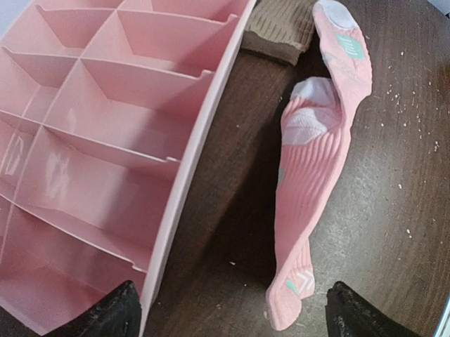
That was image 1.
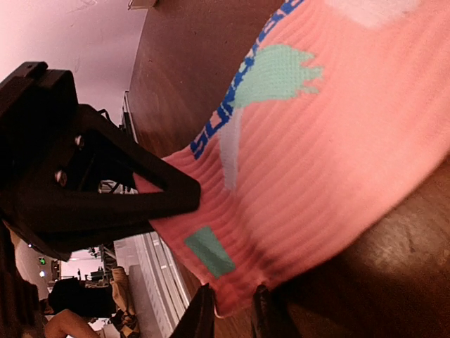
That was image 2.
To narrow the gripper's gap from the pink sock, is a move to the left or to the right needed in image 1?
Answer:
right
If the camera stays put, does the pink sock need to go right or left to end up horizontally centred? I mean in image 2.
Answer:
left
